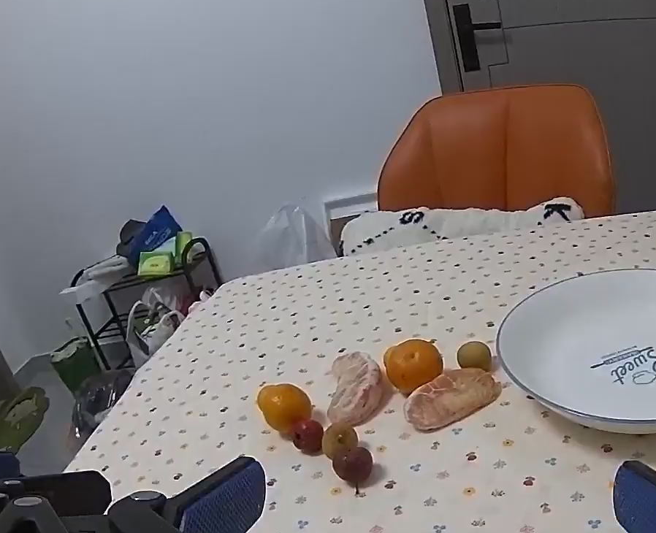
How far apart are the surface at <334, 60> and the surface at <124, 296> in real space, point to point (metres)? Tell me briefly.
Looks like 1.29 m.
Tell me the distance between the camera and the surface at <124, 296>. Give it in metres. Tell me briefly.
Around 2.25 m.
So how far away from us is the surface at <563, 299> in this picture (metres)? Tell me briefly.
Roughly 0.42 m.
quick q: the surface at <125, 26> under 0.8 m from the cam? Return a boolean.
false
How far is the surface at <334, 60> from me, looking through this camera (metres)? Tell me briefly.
Around 1.83 m.
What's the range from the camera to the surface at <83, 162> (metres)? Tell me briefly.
Close to 2.19 m.
